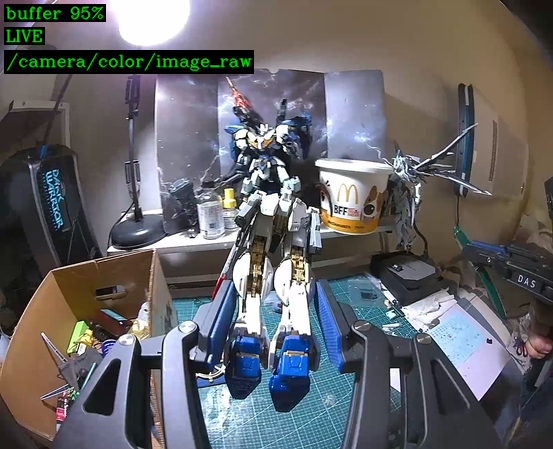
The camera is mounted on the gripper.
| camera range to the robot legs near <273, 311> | 42 cm |
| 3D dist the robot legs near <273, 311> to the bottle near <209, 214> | 23 cm |
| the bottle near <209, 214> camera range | 39 cm |
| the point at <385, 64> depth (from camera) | 46 cm |
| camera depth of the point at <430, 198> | 68 cm |
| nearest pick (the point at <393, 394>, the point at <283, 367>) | the point at <283, 367> |
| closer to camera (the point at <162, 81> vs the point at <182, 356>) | the point at <182, 356> |
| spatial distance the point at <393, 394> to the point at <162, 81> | 71 cm |
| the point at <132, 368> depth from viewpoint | 5 cm |
